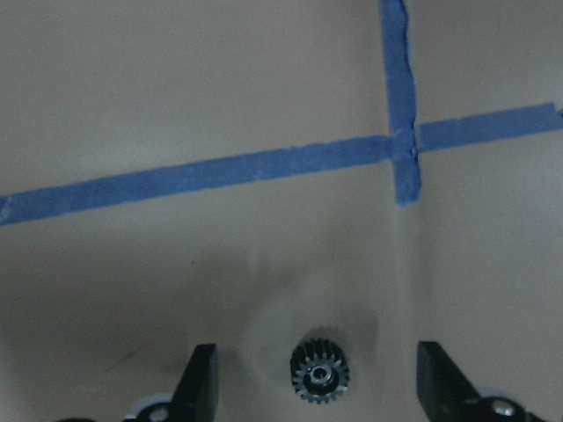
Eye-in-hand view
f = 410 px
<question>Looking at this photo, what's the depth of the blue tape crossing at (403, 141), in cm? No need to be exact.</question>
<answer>Approximately 14 centimeters.</answer>
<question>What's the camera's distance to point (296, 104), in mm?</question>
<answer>Approximately 136 millimeters.</answer>
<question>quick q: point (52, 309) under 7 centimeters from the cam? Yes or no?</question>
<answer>No.</answer>
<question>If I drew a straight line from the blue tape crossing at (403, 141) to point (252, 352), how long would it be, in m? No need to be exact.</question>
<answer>Approximately 0.10 meters.</answer>
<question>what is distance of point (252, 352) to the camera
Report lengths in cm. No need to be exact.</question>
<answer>Approximately 17 centimeters.</answer>
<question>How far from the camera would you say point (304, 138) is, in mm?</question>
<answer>Approximately 141 millimeters.</answer>
